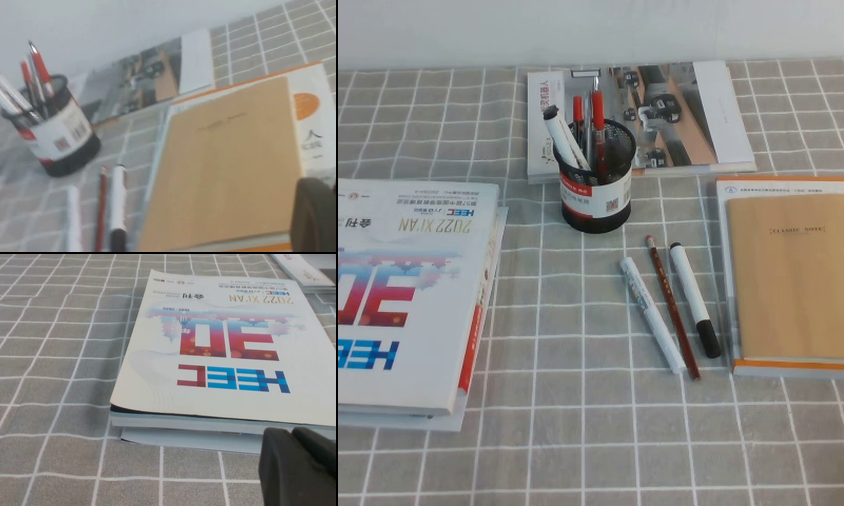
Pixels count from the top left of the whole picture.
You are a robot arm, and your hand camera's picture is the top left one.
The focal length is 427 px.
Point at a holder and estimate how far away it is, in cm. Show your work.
Pixel: (62, 136)
Endpoints: (39, 104), (79, 168)
Span in pixels = √((79 − 39)² + (168 − 104)²) = 75 px
True span ≈ 9.7 cm
Distance = focal length × true span ÷ span in pixels = 427 × 9.7 ÷ 75 = 55.2 cm
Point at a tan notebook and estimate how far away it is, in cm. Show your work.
Pixel: (224, 164)
Endpoints: (155, 178), (298, 157)
Span in pixels = √((298 − 155)² + (178 − 157)²) = 145 px
True span ≈ 13.7 cm
Distance = focal length × true span ÷ span in pixels = 427 × 13.7 ÷ 145 = 40.3 cm
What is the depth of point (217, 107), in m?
0.475
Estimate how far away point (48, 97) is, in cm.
52.5
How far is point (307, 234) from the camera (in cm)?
10.2
